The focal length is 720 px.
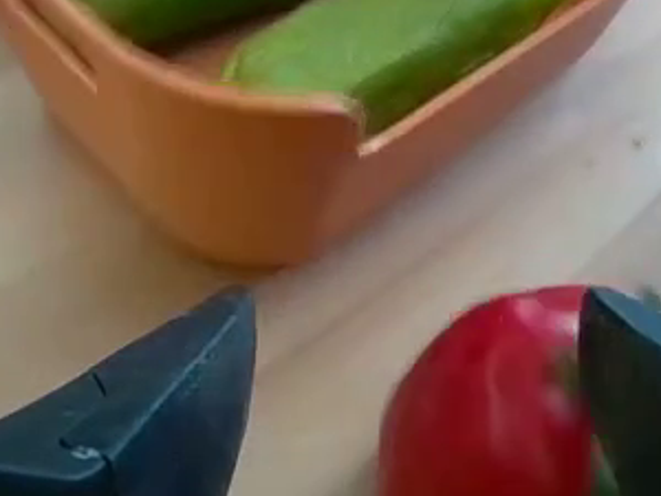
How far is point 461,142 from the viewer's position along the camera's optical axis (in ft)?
0.689

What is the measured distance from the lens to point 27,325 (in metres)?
0.178

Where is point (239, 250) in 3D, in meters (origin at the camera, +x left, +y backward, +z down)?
(0.023, -0.178, 0.000)

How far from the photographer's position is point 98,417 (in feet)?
0.224

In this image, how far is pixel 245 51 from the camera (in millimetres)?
183

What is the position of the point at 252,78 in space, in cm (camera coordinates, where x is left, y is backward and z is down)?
(2.0, -17.7, -4.3)

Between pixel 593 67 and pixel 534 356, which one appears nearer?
pixel 534 356

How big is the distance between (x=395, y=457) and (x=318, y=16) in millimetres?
118

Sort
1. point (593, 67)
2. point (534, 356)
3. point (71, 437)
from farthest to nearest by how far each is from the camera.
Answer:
point (593, 67) > point (534, 356) > point (71, 437)

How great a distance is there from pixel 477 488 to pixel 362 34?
0.393 ft

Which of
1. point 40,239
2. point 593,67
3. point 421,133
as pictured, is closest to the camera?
point 421,133

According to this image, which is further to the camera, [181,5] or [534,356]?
[181,5]

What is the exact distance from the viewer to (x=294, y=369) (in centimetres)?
17.8

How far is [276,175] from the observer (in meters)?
0.145

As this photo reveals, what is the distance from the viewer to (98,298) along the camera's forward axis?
0.184m

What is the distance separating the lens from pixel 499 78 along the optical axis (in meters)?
0.182

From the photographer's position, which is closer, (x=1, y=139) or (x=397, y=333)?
(x=397, y=333)

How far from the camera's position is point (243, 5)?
0.225 metres

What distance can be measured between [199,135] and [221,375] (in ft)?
0.189

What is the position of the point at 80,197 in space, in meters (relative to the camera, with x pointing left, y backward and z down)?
(0.070, -0.201, -0.014)

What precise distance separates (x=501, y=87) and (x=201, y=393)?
0.457 ft

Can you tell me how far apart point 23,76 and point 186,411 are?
182 mm
